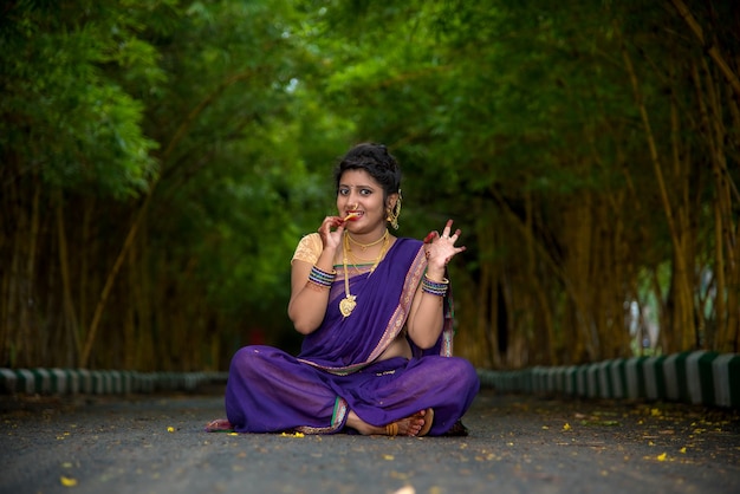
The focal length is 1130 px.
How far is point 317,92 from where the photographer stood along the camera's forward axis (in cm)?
1555

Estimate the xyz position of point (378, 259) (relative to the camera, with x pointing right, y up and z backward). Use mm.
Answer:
(45, -63, -5699)

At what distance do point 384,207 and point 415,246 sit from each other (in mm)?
254

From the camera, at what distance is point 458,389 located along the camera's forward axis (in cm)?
525

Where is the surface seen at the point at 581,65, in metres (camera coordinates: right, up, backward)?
(1.94, 1.67, -10.36)

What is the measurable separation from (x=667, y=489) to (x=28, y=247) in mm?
10593

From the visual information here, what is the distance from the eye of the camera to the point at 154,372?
20.5 m

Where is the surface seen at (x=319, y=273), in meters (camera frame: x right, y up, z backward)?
(-0.24, -0.13, -5.44)

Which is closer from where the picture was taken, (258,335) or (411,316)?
(411,316)

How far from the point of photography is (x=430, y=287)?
17.8 feet

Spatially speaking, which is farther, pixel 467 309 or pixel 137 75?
pixel 467 309

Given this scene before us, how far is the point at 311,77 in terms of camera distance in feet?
48.9

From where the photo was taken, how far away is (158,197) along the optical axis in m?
17.4

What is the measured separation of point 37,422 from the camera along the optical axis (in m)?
7.00

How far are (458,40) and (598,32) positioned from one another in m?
2.12

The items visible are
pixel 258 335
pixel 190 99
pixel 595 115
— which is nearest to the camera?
pixel 595 115

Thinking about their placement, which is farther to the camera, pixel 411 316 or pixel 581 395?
pixel 581 395

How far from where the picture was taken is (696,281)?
1170 cm

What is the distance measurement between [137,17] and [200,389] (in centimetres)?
1174

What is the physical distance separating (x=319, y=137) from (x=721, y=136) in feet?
36.7

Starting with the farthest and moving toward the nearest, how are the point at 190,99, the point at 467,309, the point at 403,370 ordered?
the point at 467,309
the point at 190,99
the point at 403,370

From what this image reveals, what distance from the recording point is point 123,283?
18.4 metres

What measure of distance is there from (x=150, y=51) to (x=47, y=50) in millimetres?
2494
